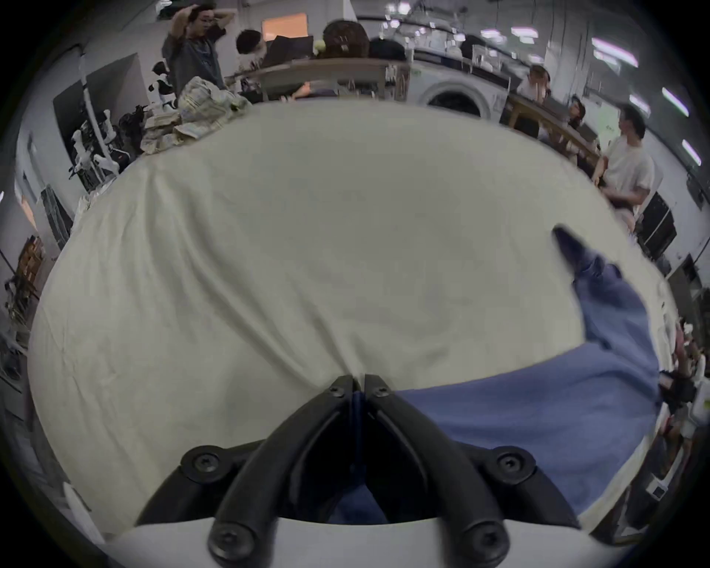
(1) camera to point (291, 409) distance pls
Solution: 10.5 cm from the camera.
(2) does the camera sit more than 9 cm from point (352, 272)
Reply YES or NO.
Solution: YES
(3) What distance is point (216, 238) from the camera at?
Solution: The depth is 16.5 cm.
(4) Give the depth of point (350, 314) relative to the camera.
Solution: Its depth is about 13.7 cm.
